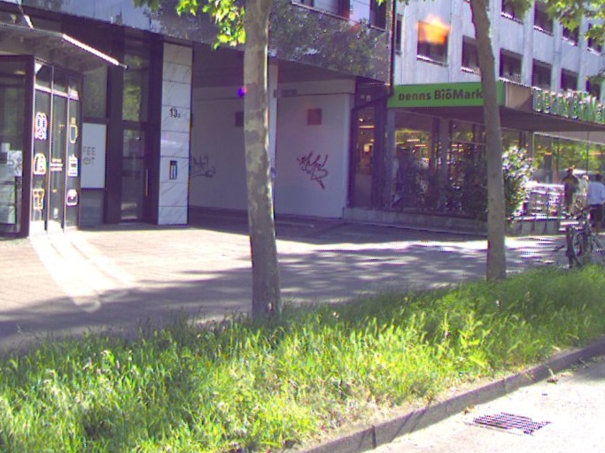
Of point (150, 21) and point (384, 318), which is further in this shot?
point (150, 21)

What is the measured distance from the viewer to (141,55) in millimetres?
20164

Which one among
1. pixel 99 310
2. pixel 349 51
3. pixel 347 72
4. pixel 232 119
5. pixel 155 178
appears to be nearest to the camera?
pixel 99 310

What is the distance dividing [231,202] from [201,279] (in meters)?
18.9

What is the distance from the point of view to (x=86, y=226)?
17.3 meters

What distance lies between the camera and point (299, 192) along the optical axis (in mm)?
28950

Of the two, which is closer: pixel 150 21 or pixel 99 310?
pixel 99 310

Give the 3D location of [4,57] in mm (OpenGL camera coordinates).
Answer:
(-5032, 2804, -14353)

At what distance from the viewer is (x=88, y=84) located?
64.9 ft

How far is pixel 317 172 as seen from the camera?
2858 centimetres

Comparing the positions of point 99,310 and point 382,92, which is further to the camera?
point 382,92

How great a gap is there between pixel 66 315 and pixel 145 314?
33.5 inches

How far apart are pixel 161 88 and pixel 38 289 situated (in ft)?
37.5

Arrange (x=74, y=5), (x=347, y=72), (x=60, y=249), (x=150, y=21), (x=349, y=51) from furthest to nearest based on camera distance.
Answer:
(x=347, y=72), (x=349, y=51), (x=150, y=21), (x=74, y=5), (x=60, y=249)

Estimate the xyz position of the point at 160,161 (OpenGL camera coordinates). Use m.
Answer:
(-3.24, 1.44, -20.33)

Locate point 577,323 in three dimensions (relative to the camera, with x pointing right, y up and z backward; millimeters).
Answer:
(2453, -853, -9201)

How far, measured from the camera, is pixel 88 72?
19.7 meters

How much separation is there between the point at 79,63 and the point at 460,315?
10718 millimetres

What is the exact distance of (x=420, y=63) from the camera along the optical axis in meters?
34.6

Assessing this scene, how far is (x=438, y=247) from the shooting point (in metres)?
18.9

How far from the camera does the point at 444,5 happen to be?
36015 millimetres

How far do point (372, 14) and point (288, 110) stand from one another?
4273mm

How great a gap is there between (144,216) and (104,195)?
4.27 feet
